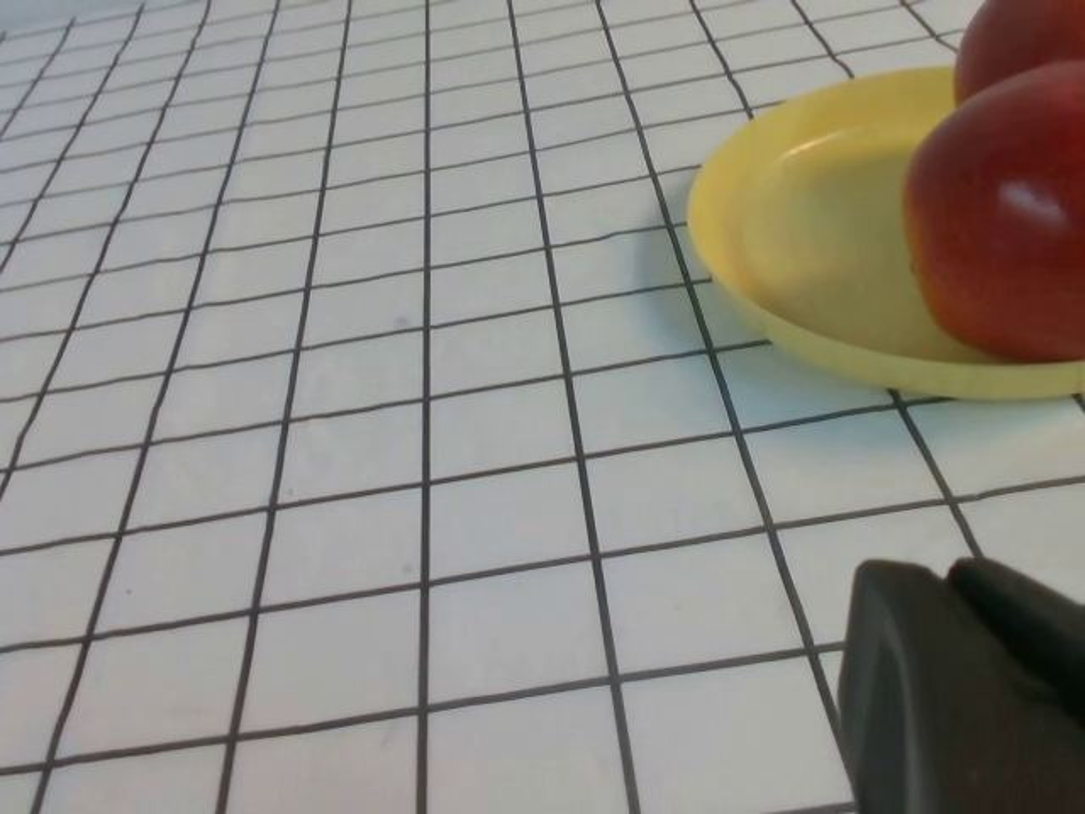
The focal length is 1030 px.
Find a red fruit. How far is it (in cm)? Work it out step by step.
Position in the image: (995, 177)
Edge pixels: (994, 87), (994, 355)
Size in the image = 355 − 87 = 268 px
Physical size ≈ 7.5 cm
Distance from the camera = focal length × physical size ÷ size in the image = 1030 × 7.5 ÷ 268 = 28.8 cm
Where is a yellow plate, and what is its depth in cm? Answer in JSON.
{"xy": [797, 228], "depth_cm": 38.1}
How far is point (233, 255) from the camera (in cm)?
43.6
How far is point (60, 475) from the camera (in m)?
0.348
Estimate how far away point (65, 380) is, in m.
0.388
